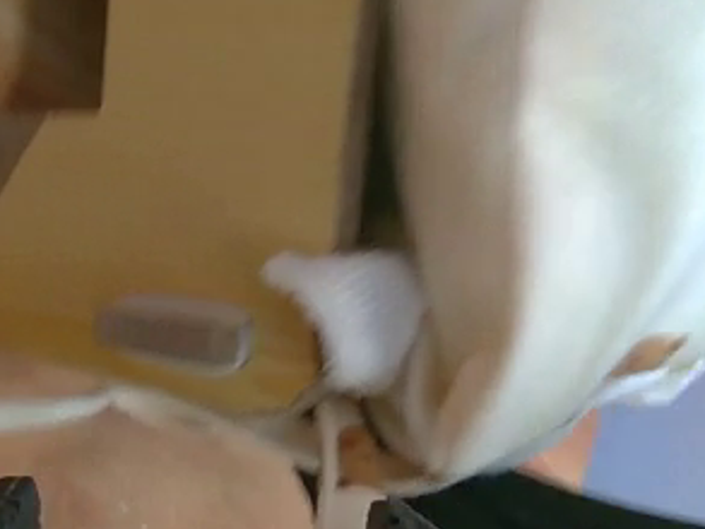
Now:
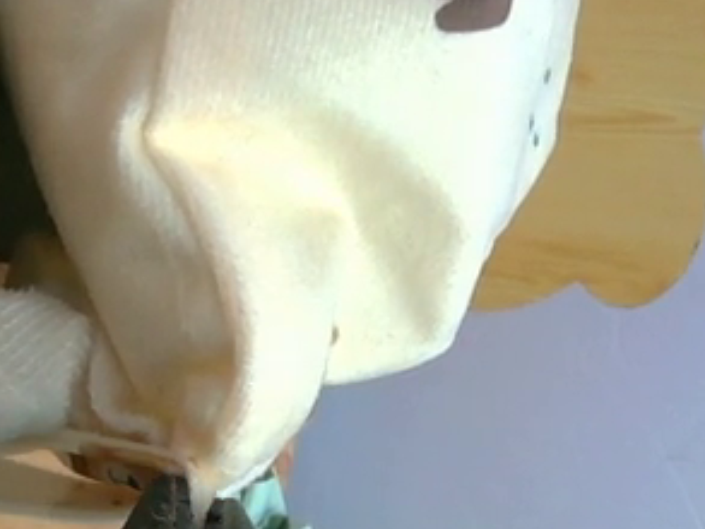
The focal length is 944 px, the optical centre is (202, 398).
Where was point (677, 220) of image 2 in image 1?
out of view
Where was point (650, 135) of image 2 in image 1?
out of view
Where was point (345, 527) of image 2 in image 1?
out of view
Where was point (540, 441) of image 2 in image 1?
out of view
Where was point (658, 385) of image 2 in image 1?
out of view
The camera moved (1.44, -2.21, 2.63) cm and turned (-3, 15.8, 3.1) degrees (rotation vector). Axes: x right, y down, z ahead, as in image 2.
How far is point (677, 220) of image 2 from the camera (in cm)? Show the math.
Same point in image 1: out of view, so can't triangulate
Depth by eye ~ 53.1 cm
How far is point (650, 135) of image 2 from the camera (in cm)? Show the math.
Same point in image 1: out of view, so can't triangulate
Depth by eye ~ 52.9 cm
